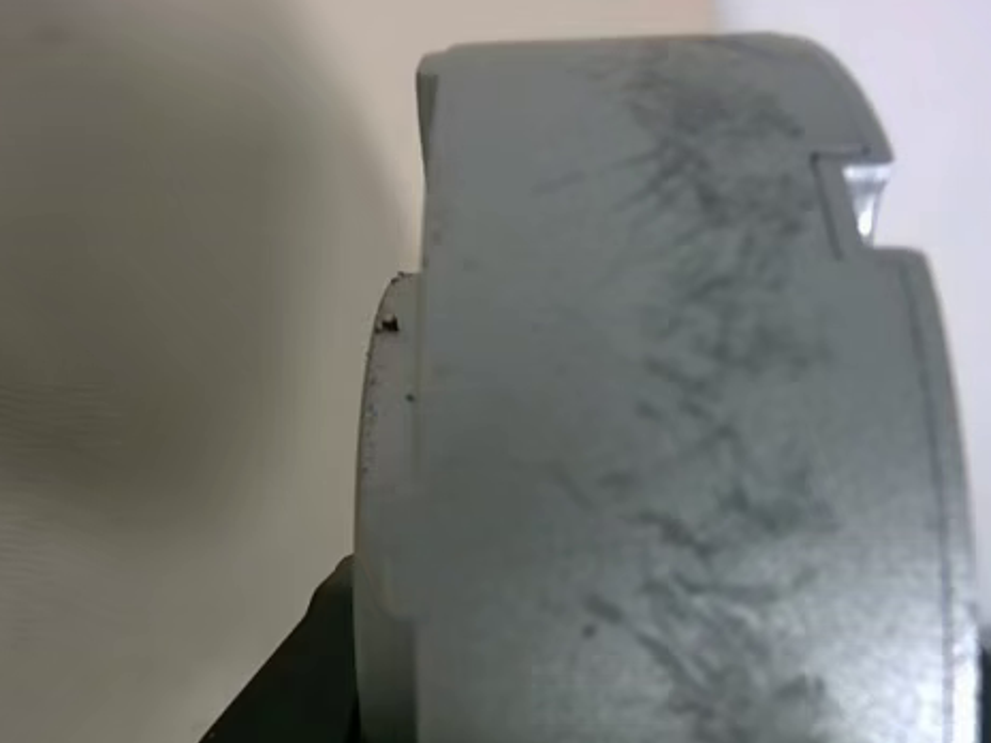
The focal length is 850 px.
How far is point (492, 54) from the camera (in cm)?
6.8
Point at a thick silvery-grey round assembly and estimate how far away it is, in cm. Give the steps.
Position in the image: (667, 650)
Edges: (359, 518), (965, 514)
Size in pixels = sqrt((965 - 359)^2 + (518 - 514)^2) = 606 px
True size ≈ 4.1 cm
Distance = focal length * true size / size in pixels = 850 * 4.1 / 606 = 5.8 cm
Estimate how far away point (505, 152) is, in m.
0.063
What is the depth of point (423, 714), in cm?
5.5
